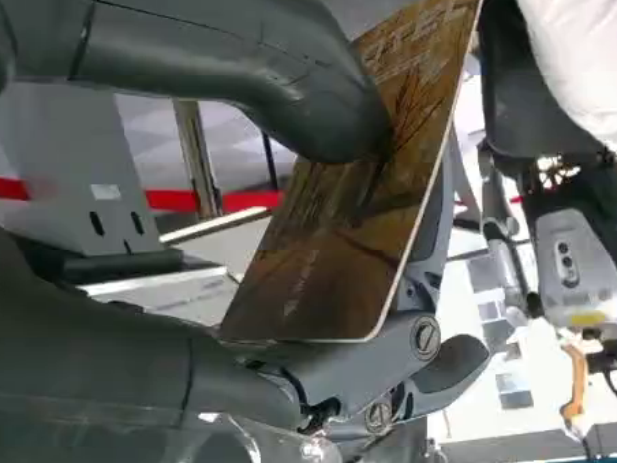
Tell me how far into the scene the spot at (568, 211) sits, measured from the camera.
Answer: 5.5 feet.
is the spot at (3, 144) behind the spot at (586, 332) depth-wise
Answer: No.
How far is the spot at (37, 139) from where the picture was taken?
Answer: 3.6 feet.
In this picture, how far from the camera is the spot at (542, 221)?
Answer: 5.7 feet.
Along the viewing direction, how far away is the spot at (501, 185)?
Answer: 6.5 feet.
